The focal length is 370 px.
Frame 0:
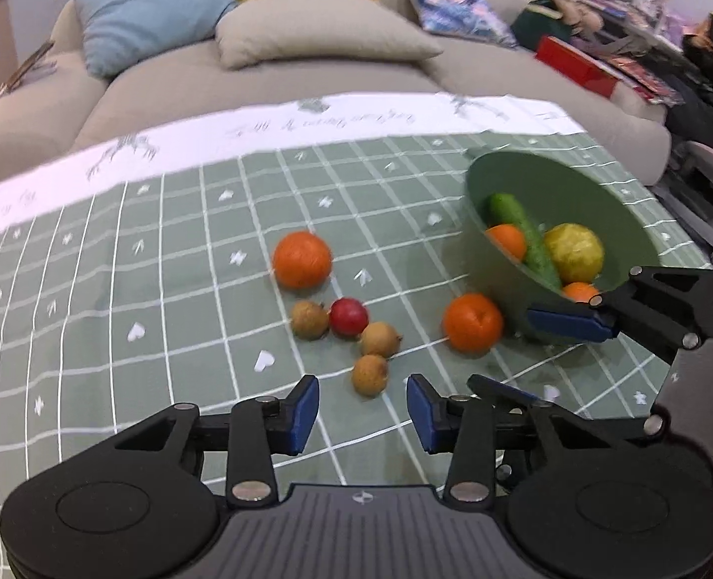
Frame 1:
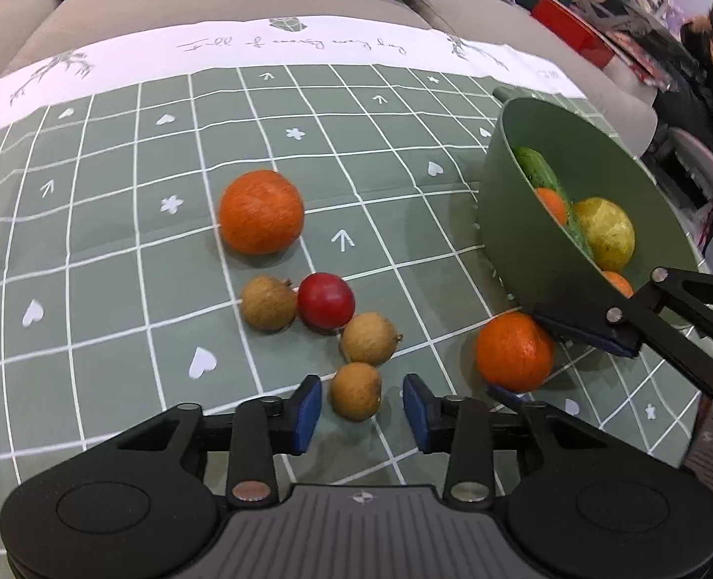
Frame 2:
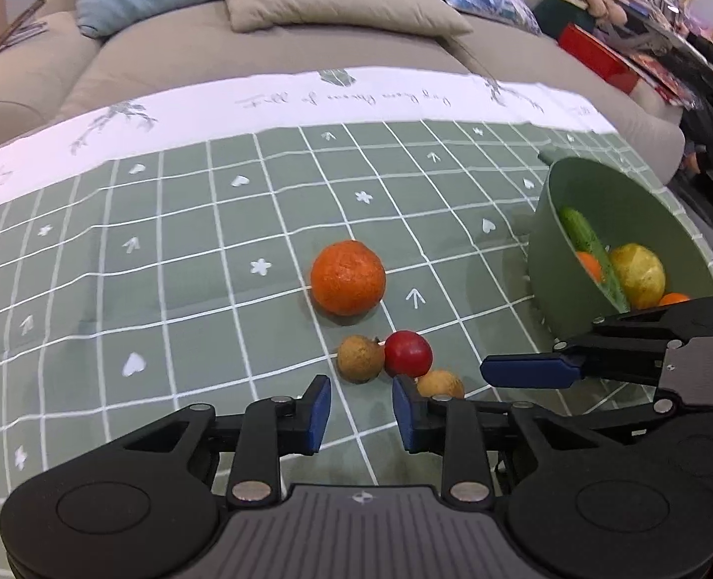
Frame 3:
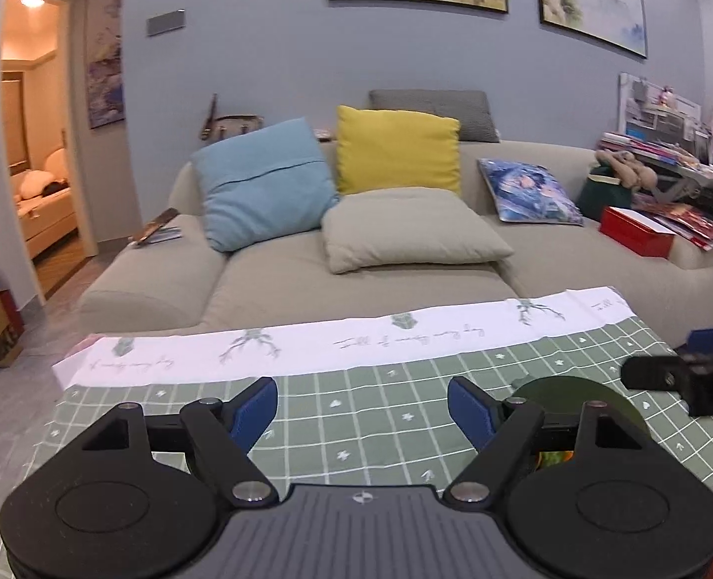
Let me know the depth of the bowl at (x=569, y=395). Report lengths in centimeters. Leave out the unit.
41.6
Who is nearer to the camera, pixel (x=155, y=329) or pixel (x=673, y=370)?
pixel (x=673, y=370)
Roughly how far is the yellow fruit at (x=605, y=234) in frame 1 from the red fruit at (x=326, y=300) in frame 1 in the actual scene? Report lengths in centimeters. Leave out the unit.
19.9
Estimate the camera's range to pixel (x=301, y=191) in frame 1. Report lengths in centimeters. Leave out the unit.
23.2
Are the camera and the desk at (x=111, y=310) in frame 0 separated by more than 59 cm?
No
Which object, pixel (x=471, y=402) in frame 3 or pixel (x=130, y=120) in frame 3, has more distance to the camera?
pixel (x=130, y=120) in frame 3
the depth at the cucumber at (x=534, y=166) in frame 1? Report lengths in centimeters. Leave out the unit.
23.3
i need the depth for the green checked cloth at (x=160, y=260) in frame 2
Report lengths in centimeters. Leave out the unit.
24.1
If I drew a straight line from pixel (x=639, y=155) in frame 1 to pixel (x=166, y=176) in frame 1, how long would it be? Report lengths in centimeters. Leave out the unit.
148.9
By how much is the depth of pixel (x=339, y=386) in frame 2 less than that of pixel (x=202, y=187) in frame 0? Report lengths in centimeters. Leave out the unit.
16.1
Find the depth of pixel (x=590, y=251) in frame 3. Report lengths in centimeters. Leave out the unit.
95.7
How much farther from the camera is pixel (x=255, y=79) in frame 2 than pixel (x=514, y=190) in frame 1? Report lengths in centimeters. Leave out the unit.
24.3
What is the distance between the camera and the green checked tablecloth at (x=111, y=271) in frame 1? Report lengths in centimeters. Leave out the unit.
17.3
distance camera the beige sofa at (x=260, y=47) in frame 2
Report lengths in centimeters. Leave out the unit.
47.4
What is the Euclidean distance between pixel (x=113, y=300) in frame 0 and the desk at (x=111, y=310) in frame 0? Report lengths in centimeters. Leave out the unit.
1.1
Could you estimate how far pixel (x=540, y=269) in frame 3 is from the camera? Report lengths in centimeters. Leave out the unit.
88.3
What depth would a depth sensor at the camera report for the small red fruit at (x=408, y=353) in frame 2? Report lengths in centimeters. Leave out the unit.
20.6
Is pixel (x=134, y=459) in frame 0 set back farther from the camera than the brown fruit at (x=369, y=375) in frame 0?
No
